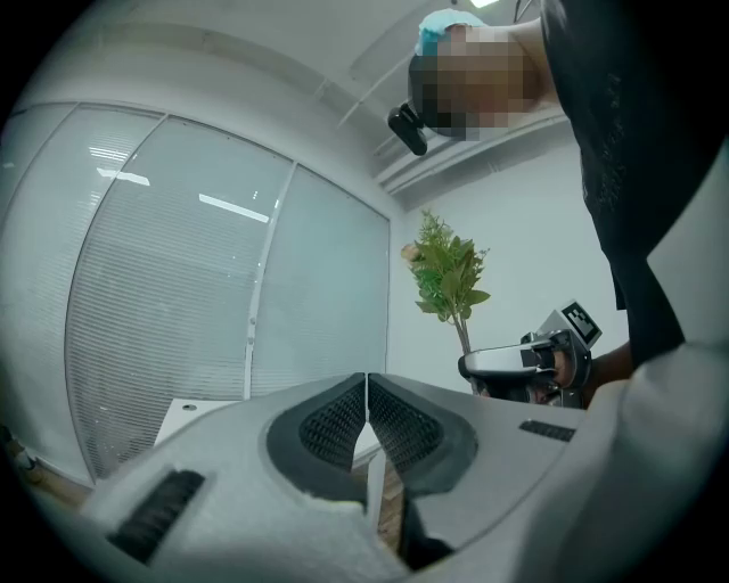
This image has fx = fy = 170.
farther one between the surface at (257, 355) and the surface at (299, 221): surface at (299, 221)
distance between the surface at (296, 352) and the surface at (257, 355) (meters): 0.223
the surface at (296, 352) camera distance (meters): 0.945
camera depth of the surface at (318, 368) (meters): 1.017
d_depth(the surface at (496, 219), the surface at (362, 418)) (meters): 0.997
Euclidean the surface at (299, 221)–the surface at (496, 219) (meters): 1.453
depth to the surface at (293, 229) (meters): 1.026
